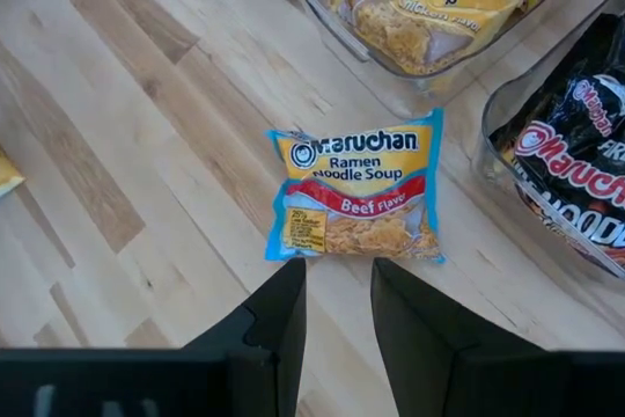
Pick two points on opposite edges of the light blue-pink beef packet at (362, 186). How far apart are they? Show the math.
Real span ≈ 12.3 cm
Edge pixels: (281, 186), (434, 186)
Span in pixels = 434 - 281 = 153 px
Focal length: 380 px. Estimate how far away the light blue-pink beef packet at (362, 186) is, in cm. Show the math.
Depth = focal length × real span / span in pixels = 380 × 12.3 / 153 = 30.5 cm
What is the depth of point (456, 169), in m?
0.316
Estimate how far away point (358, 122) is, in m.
0.343
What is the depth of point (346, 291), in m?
0.323
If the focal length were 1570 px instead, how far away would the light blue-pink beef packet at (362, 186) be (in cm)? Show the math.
Depth = focal length × real span / span in pixels = 1570 × 12.3 / 153 = 126.2 cm
